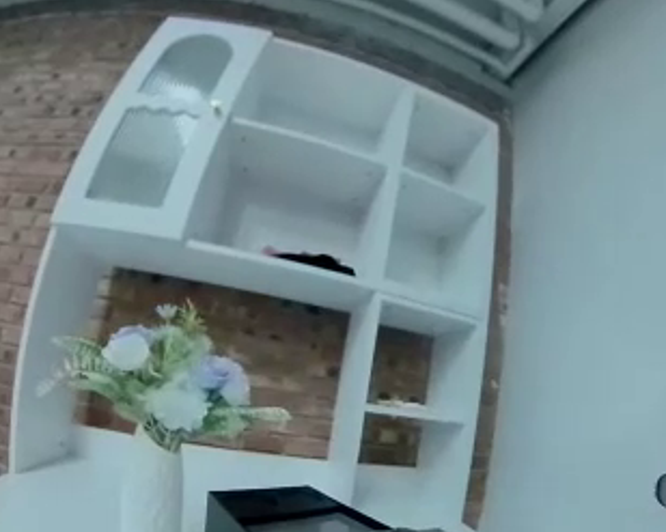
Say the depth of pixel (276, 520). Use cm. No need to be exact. Approx. 37 cm.
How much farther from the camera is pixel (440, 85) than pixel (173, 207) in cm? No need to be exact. Approx. 77 cm.
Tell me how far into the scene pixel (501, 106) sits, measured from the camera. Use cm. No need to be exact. Approx. 148 cm.
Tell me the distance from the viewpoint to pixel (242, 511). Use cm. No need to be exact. Approx. 37 cm.
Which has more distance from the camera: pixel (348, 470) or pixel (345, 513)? Pixel (348, 470).
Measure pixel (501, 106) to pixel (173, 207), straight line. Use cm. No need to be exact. Approx. 154 cm.
